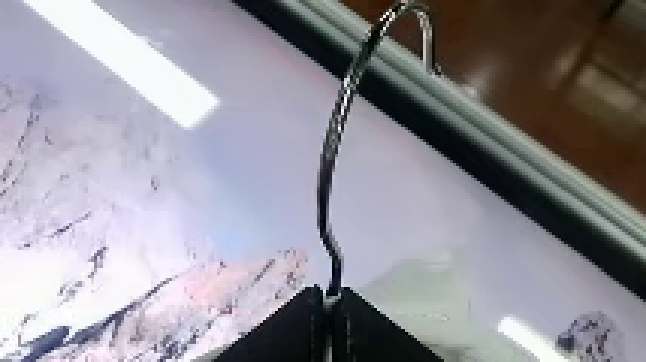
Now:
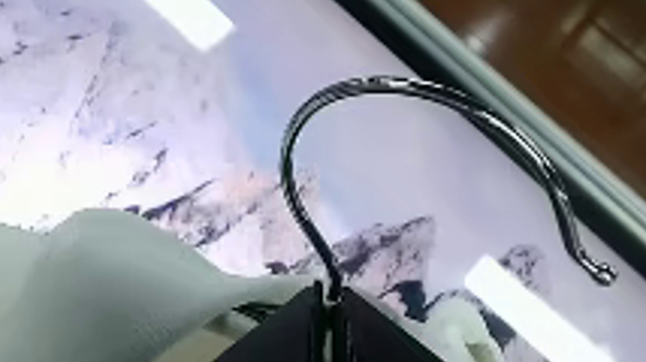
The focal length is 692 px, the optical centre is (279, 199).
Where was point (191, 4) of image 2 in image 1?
[136, 64]
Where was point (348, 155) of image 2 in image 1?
[345, 230]
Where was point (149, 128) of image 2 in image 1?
[82, 221]
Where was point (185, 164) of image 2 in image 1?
[132, 265]
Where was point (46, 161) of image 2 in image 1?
out of view
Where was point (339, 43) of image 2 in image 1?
[321, 95]
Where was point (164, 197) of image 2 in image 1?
[104, 311]
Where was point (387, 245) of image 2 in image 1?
hidden
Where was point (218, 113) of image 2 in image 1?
[174, 193]
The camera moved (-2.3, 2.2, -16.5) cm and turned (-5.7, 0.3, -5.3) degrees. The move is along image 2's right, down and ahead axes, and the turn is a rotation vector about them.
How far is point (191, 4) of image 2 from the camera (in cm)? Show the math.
Same point in image 1: (136, 64)
Lens distortion: small
With the camera's turn undone = (136, 64) rotated by (5.7, -0.3, 5.3) degrees = (145, -23)
Disparity in x = 145 - 191 = -46 px
Pixels from centre = 145 - 279 = -134 px
Depth = (focal length * move right - pixels from centre * move ahead) / disparity = (692 * (-2.3) - (-134) * (-16.5)) / (-46) = (-1591.6 - 2211) / (-46) = -3802.6 / (-46) = 82.7 cm
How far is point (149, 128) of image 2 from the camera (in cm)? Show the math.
Same point in image 1: (82, 221)
Lens distortion: small
With the camera's turn undone = (82, 221) rotated by (5.7, -0.3, 5.3) degrees = (79, 134)
Disparity in x = 79 - 149 = -70 px
Pixels from centre = 79 - 279 = -200 px
Depth = (focal length * move right - pixels from centre * move ahead) / disparity = (692 * (-2.3) - (-200) * (-16.5)) / (-70) = (-1591.6 - 3300) / (-70) = -4891.6 / (-70) = 69.9 cm
